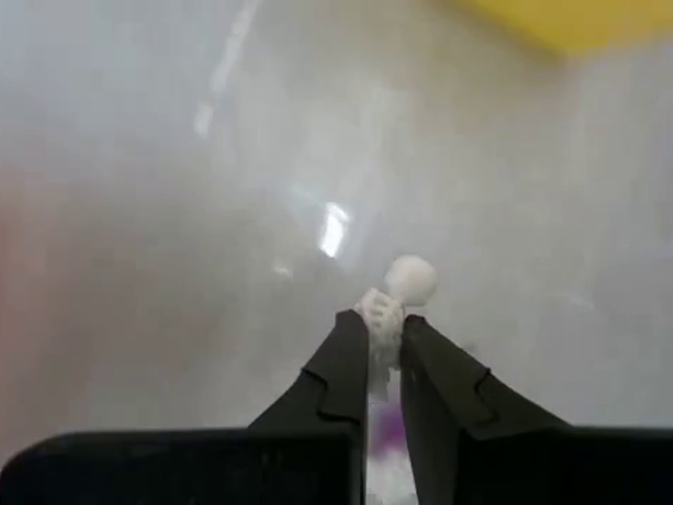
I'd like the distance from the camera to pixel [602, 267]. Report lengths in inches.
7.7
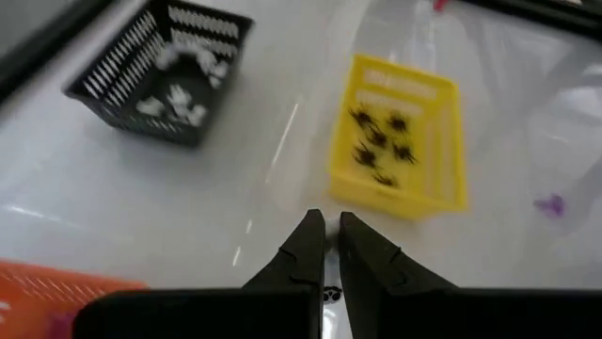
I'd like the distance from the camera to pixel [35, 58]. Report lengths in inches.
12.0
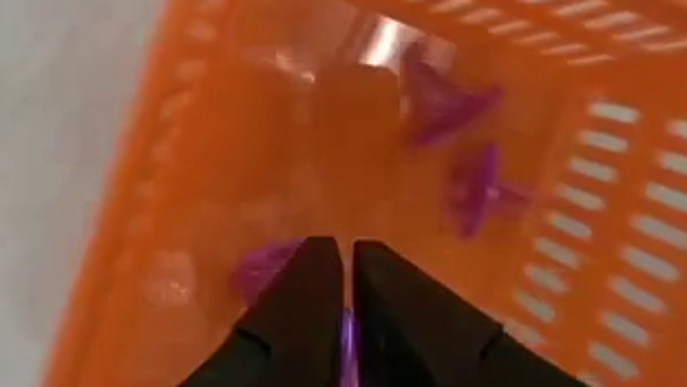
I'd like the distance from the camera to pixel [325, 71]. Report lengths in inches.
6.4
